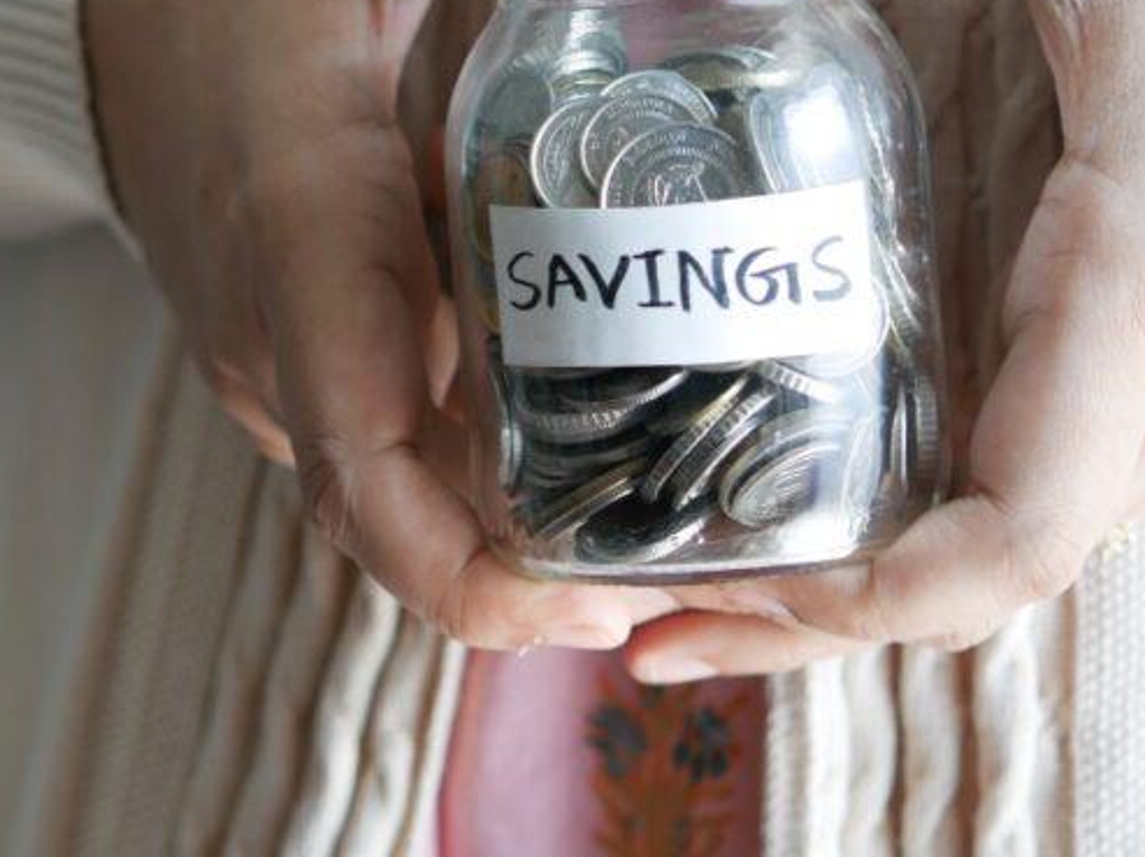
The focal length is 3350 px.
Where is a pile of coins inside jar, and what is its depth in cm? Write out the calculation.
Position in the image: (700, 416)
Edges: (609, 17), (760, 560)
Size in the image = sqrt((760 - 609)^2 + (560 - 17)^2) = 564 px
Actual size: about 9.0 cm
Distance = focal length * actual size / size in the image = 3350 * 9.0 / 564 = 53.5 cm
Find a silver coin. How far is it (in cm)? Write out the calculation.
Position in the image: (674, 168)
Edges: (605, 177), (744, 161)
Size in the image = sqrt((744 - 605)^2 + (177 - 161)^2) = 140 px
Actual size: about 2.2 cm
Distance = focal length * actual size / size in the image = 3350 * 2.2 / 140 = 52.6 cm
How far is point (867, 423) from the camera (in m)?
0.543
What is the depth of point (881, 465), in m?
0.549
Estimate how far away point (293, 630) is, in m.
0.666
